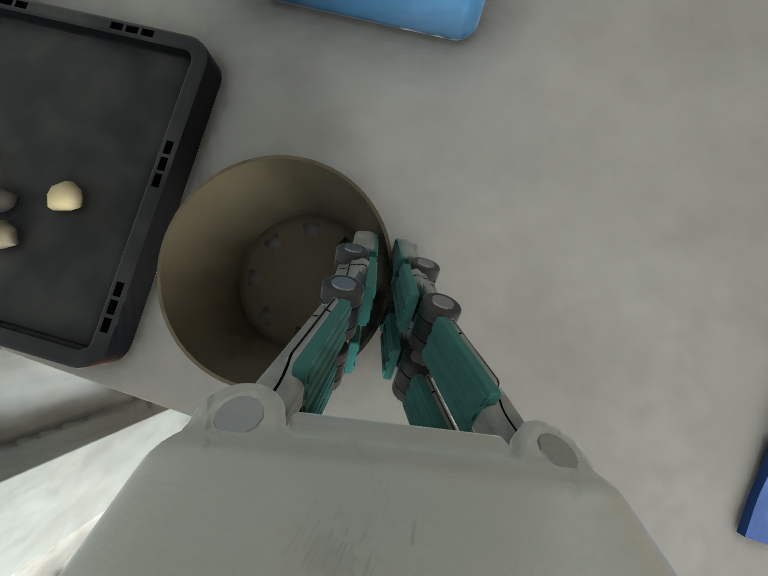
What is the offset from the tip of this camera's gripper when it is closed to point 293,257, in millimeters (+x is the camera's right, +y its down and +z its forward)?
(-65, -23, 54)

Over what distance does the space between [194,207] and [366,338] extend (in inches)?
4.85

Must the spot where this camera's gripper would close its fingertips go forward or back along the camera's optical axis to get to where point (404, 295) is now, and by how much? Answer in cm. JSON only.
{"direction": "back", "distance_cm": 4.1}

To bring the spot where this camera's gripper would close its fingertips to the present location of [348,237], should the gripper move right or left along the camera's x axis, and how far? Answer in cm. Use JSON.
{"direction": "left", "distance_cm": 2.4}

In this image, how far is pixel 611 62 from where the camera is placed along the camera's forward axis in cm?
21.2

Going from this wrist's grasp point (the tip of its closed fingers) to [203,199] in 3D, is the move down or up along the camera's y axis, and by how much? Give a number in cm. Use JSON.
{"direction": "up", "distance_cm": 5.0}

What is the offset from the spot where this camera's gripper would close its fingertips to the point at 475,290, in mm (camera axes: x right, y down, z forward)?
(70, 2, 50)

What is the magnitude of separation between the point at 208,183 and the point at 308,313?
0.10 metres

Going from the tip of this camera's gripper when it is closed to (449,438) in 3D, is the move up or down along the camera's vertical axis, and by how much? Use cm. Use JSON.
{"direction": "down", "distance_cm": 3.1}

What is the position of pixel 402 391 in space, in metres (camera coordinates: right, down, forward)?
(0.008, 0.044, 0.114)

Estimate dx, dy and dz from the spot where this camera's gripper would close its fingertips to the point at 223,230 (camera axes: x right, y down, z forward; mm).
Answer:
(-102, -37, 29)

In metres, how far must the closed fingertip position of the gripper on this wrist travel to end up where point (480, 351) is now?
0.10

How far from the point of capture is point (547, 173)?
0.674 ft

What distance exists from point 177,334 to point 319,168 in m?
0.12

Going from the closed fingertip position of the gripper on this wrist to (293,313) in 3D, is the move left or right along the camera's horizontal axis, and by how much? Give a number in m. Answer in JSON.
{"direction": "left", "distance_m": 0.064}

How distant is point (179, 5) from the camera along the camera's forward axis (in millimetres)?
228

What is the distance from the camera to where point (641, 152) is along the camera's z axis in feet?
0.67

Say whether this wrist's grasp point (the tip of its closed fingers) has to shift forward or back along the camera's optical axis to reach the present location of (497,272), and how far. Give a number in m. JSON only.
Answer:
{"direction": "forward", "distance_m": 0.051}

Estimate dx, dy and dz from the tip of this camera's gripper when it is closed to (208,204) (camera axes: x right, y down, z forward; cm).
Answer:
(-10.0, -4.9, 1.1)

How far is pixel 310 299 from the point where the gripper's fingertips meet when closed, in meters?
0.07
